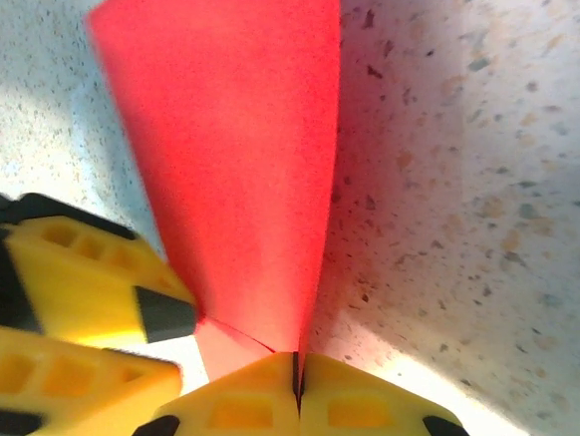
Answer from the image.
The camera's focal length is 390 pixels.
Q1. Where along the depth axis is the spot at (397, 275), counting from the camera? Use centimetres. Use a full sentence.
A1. The range from the camera to the spot at (397, 275) is 9.3 cm.

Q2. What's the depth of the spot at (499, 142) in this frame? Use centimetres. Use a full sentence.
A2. From the lens, the spot at (499, 142) is about 7.0 cm away.

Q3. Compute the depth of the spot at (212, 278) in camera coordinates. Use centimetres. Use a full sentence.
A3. Along the camera's viewing axis, the spot at (212, 278) is 13.5 cm out.

